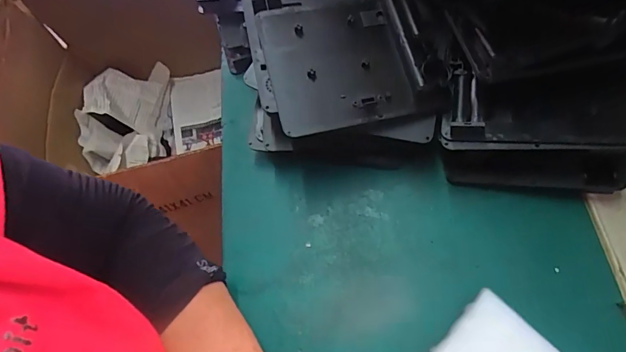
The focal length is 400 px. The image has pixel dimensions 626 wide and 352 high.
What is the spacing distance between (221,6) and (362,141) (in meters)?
0.214

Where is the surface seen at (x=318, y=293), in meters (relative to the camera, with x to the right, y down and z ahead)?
(0.005, 0.093, 0.317)

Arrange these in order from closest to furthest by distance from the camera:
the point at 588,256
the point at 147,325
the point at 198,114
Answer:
the point at 147,325
the point at 588,256
the point at 198,114

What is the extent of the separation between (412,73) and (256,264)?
194 millimetres

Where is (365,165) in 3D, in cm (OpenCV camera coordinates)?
(4.7, -0.9, 35.7)

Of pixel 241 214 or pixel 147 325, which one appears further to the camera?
pixel 241 214

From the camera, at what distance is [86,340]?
8.74 inches

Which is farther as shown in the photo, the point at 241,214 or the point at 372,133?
the point at 241,214

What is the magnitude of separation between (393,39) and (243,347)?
0.811ft

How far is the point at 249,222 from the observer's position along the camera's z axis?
1.140ft

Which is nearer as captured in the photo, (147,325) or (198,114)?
(147,325)

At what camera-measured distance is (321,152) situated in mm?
341

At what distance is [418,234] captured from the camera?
322 millimetres

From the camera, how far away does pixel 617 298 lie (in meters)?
0.277

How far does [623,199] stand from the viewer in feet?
0.980

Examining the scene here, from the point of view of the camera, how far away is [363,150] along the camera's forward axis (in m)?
0.337

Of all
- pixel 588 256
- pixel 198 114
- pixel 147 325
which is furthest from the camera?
pixel 198 114

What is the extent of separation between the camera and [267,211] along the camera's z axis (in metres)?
0.350

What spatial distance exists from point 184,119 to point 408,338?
857 millimetres

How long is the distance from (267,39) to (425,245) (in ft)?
0.666

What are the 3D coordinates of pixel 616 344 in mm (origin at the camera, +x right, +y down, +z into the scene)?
(217, 121, 268)

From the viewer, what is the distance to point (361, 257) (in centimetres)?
32.2

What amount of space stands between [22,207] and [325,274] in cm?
20.0
